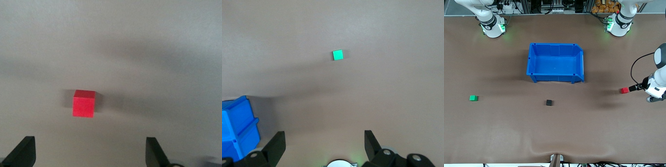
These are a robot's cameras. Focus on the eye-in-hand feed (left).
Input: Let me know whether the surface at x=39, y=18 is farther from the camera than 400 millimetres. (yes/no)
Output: No.
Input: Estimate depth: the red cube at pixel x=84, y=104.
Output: About 293 millimetres.
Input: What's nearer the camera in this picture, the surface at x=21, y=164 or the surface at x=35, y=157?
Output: The surface at x=21, y=164.
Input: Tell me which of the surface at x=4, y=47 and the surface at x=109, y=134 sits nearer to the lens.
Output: The surface at x=4, y=47.
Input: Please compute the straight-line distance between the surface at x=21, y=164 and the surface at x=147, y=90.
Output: About 232 millimetres.
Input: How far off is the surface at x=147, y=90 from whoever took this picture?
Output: About 319 millimetres.
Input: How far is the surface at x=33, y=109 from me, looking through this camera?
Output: About 320 millimetres.
